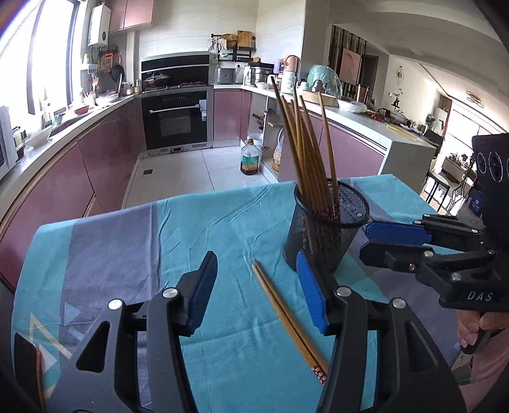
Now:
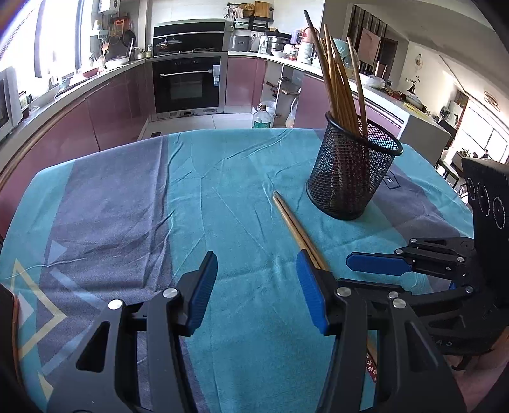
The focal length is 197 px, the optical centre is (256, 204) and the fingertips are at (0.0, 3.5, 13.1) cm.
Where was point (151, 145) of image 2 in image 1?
[142, 212]
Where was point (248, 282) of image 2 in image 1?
[233, 341]
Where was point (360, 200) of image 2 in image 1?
[332, 260]
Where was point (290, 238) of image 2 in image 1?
[267, 302]
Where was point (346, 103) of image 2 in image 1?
[316, 170]
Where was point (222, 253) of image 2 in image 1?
[210, 318]
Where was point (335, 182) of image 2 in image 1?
[307, 248]
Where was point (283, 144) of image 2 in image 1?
[263, 204]
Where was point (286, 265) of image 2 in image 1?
[263, 326]
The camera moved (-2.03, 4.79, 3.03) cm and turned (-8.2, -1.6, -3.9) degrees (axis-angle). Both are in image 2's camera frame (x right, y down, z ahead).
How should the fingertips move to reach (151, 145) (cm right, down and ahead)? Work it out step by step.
Match in image 1: (142, 212)
Lens distortion: too large to triangulate
Depth ≈ 24.8 cm
Right of the camera ≈ -15.4 cm
Down from the camera ≈ -8.8 cm
Offset = (right, down, depth) − fingertips = (-15.4, -8.8, 24.8) − (0.0, 3.5, 13.1) = (-15.4, -12.3, 11.7) cm
Would the fingertips close on that exact spot? no
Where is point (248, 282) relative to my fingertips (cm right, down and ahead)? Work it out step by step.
Match in image 1: (233, 341)
Lens distortion: too large to triangulate
Depth ≈ 14.5 cm
Right of the camera ≈ -0.6 cm
Down from the camera ≈ 6.1 cm
Offset = (right, down, depth) − fingertips = (-0.6, 6.1, 14.5) − (0.0, 3.5, 13.1) = (-0.6, 2.6, 1.4) cm
Would the fingertips close on that exact spot? no
